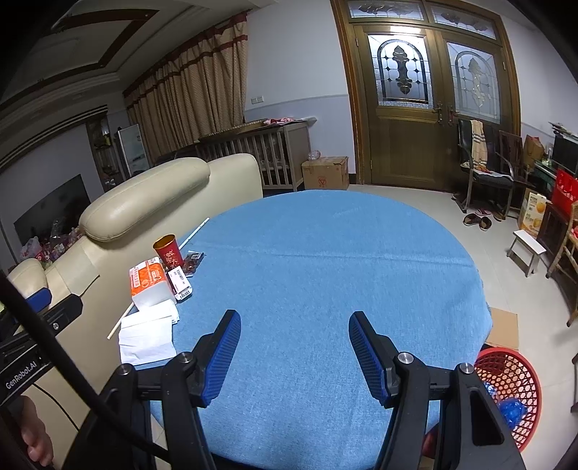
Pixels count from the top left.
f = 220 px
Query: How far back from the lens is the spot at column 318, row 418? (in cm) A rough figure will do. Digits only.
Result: 22
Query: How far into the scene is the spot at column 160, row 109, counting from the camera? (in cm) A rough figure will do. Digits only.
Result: 269
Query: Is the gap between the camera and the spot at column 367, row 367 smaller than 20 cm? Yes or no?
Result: yes
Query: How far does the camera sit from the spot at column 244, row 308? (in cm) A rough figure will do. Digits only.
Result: 41
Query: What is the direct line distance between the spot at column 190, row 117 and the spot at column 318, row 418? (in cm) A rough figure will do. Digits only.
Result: 373
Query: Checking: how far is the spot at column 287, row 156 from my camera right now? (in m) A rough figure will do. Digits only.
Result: 2.07
